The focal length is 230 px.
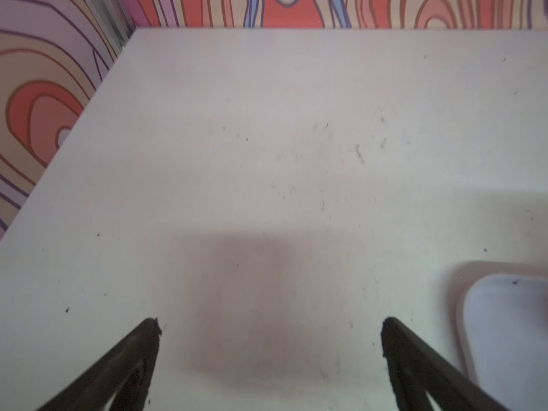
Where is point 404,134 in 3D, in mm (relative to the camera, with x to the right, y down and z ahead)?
(128, -66, 228)

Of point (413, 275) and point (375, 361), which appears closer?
point (375, 361)

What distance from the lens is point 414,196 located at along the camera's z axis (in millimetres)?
197

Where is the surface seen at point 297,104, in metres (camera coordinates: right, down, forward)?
(0.025, -0.104, 0.252)

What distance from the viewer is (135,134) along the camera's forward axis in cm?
24.0

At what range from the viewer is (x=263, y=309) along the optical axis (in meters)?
0.162

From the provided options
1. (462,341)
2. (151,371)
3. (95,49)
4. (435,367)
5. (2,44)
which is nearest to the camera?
(435,367)

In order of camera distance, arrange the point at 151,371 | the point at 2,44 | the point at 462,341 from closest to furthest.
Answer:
the point at 151,371 < the point at 462,341 < the point at 2,44

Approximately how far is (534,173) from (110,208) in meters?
0.372

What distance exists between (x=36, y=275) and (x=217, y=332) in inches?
5.99

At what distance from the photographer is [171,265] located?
0.581 feet

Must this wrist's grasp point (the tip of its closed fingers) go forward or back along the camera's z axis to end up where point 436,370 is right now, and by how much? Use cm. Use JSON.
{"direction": "back", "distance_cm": 2.8}

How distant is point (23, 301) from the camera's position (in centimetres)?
16.8

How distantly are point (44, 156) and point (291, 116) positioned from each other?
30.2 centimetres

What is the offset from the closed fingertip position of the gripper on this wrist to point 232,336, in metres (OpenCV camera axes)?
(-0.025, 0.032, 0.060)

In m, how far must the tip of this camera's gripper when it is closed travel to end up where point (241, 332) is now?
0.071

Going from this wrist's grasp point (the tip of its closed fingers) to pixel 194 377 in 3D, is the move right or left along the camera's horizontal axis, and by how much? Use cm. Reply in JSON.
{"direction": "left", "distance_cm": 4.8}

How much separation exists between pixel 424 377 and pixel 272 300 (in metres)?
0.105

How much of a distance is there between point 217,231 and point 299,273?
0.239 ft

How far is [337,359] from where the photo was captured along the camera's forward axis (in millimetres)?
147

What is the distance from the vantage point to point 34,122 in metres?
0.261

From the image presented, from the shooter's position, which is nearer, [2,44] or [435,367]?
[435,367]

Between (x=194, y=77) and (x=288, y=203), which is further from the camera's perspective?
(x=194, y=77)

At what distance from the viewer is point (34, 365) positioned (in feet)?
0.493

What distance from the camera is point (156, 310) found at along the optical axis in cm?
16.3

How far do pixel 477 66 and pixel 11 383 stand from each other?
49.7 cm

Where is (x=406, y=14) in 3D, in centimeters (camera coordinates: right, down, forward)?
(18.8, -25.3, 32.7)
